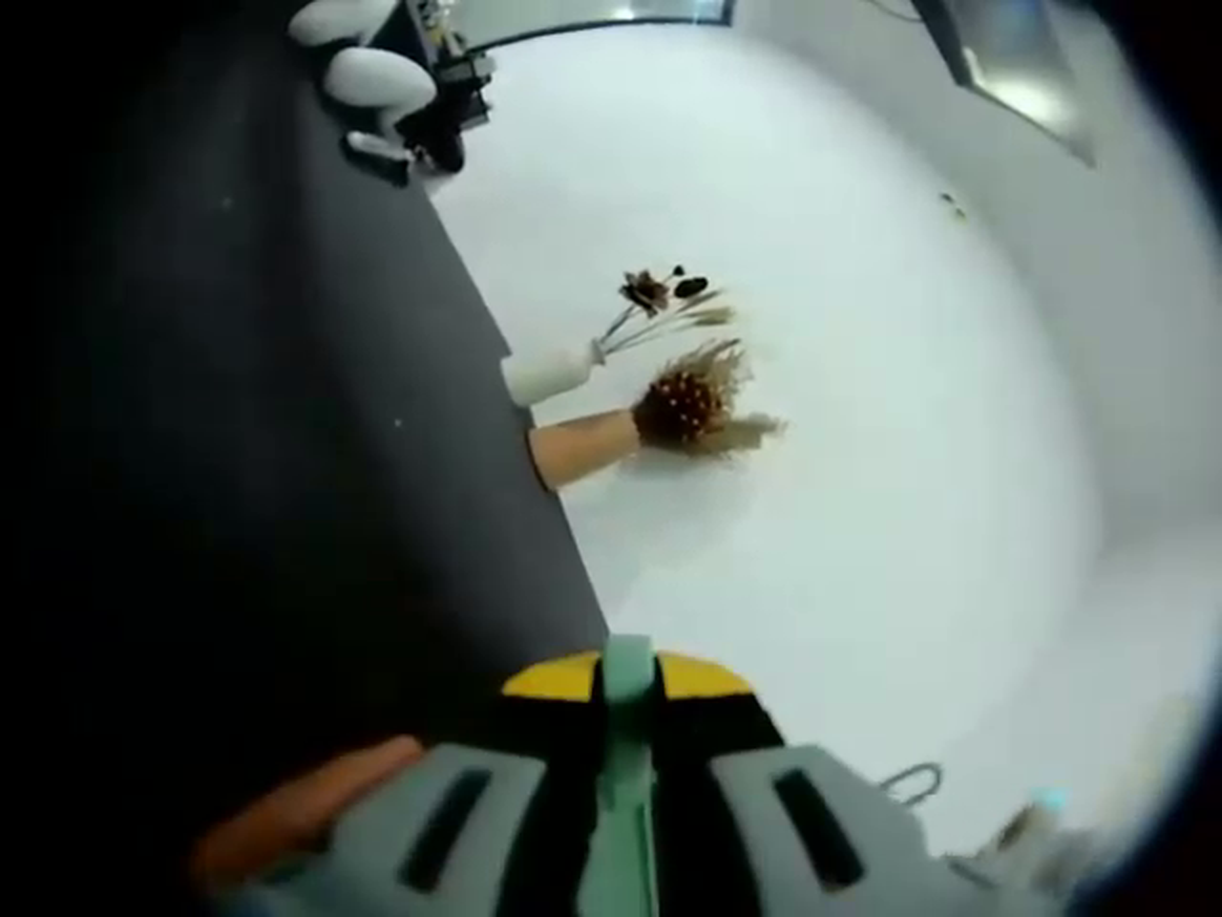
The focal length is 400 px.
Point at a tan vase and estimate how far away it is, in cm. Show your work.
Pixel: (569, 449)
Opposite edges: (576, 420), (594, 470)
Span in the image = sqrt((594 - 576)^2 + (470 - 420)^2) = 53 px
Real span: about 6.9 cm
Distance = focal length * real span / span in the image = 400 * 6.9 / 53 = 52.1 cm
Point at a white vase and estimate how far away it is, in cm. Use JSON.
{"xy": [537, 377], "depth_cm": 50.2}
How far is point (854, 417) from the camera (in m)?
0.67
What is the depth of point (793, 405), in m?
0.67
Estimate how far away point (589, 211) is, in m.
0.76
